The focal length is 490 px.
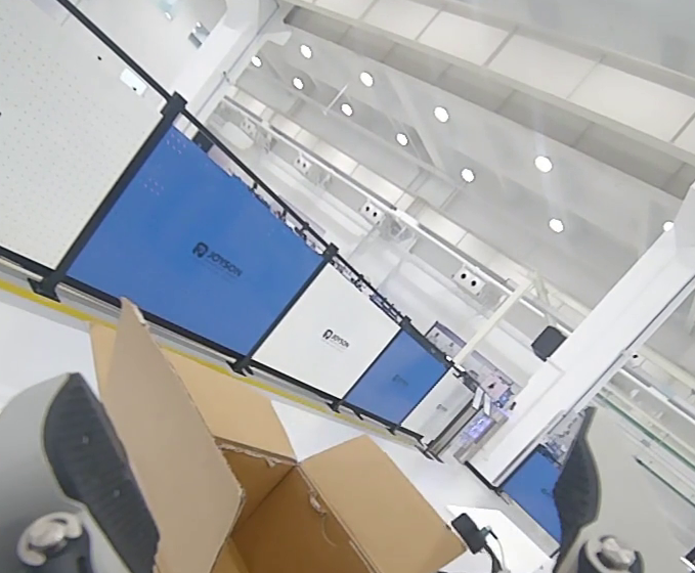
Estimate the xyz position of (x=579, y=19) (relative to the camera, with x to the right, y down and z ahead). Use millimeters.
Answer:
(3496, -3996, 8133)

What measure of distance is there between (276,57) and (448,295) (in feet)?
18.48

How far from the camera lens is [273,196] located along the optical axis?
3.20 meters

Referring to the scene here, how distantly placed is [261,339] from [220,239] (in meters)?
0.95

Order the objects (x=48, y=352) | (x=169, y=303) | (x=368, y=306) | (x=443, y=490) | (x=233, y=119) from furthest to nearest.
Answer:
(x=233, y=119)
(x=443, y=490)
(x=368, y=306)
(x=169, y=303)
(x=48, y=352)

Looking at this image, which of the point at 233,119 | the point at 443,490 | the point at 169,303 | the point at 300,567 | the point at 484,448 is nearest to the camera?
the point at 300,567

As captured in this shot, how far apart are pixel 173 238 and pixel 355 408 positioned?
2.98 metres

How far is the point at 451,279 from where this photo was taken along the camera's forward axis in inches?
362.57

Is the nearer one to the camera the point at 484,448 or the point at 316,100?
the point at 484,448

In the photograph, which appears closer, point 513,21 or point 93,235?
point 93,235

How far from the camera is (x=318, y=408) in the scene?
445.3 centimetres

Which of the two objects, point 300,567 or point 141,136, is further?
point 141,136

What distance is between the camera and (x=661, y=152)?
8242mm

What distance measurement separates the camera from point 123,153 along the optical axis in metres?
2.48

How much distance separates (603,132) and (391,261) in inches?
157.76

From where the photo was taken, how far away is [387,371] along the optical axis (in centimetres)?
514.5

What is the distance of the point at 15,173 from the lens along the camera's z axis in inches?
87.18

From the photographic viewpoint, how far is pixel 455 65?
31.318 ft

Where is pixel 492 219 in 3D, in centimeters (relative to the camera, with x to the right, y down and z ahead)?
(277.5, -124.3, 980.4)

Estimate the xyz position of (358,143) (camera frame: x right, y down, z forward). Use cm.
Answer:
(21.4, -264.7, 994.1)

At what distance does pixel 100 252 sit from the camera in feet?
8.67

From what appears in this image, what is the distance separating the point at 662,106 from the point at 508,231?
9.823 feet

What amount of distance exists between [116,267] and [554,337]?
298.29 inches
